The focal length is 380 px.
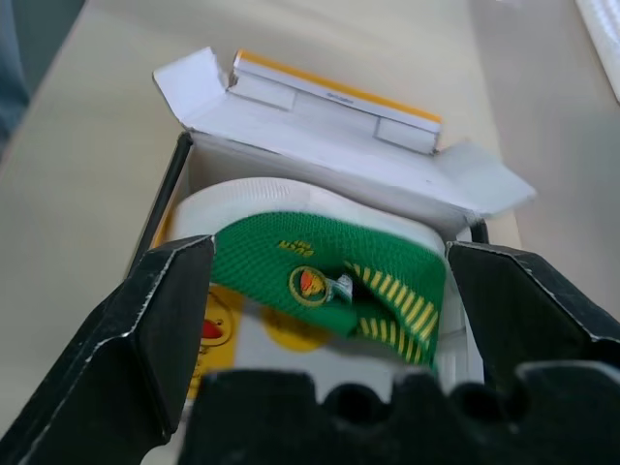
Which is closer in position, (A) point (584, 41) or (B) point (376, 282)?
(B) point (376, 282)

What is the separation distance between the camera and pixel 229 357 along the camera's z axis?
197 mm

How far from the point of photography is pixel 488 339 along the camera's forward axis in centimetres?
8.2

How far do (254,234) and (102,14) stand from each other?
262 mm

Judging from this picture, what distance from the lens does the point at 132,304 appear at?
0.06m

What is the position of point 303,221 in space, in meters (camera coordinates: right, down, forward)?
(-0.001, -0.006, 0.193)

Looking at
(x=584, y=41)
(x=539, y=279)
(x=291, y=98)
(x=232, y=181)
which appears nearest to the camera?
(x=539, y=279)

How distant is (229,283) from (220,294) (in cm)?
2.3

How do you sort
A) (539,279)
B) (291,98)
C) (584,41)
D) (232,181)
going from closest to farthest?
(539,279), (232,181), (291,98), (584,41)

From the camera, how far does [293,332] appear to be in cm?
21.1

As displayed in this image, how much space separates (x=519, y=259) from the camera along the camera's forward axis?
0.241 ft

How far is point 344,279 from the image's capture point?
0.704ft

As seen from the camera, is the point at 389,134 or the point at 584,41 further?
the point at 584,41

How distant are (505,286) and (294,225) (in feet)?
0.41

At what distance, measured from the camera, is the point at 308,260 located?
0.20m

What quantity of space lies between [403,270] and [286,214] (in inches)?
2.82

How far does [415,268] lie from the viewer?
0.687 feet

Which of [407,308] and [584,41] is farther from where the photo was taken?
[584,41]

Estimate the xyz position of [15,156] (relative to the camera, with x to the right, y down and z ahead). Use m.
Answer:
(-0.175, -0.046, 0.228)

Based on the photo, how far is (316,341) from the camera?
8.32 inches

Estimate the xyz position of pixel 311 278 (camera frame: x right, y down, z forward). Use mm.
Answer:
(3, 25, 206)

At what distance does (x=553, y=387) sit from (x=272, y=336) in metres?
0.17
